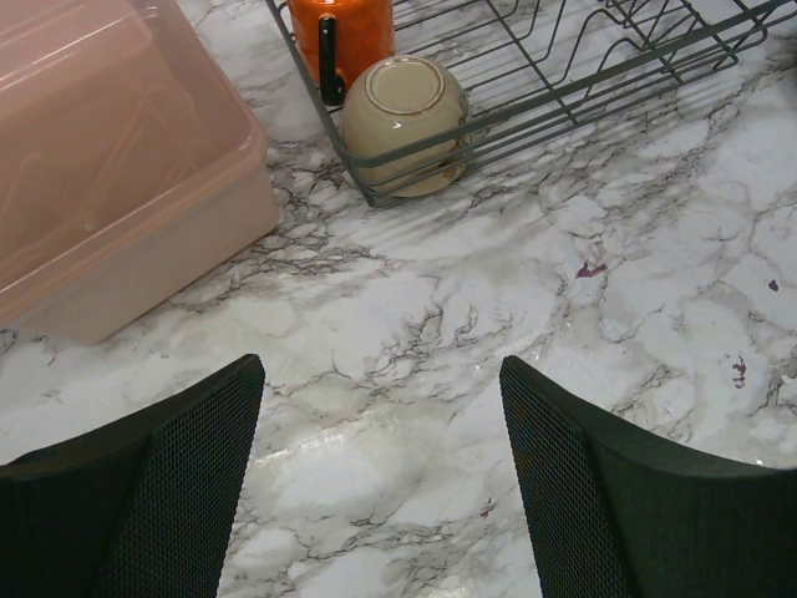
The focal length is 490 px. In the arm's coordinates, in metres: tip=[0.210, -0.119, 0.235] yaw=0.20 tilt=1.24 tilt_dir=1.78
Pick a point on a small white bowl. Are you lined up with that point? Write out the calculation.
Small white bowl: pixel (405, 100)
Spot straight below the gripper: (406, 438)
Error right in the picture ~ 0.004 m
Error up in the picture ~ 0.228 m
Picture right, in the arm's axes = (cos(yaw), sin(yaw)) = (cos(0.20), sin(0.20)) = (0.980, 0.199)
Picture up, in the arm's axes = (-sin(yaw), cos(yaw)) = (-0.199, 0.980)
Move = error right * picture right + error up * picture up = 0.004 * (0.980, 0.199) + 0.228 * (-0.199, 0.980) = (-0.041, 0.224) m
New position = tip + move = (0.210, -0.119) + (-0.041, 0.224) = (0.169, 0.105) m
Distance to move = sqrt((-0.041)**2 + 0.224**2) = 0.228 m
Lined up (within 0.02 m)? 0.228 >= 0.02, so no
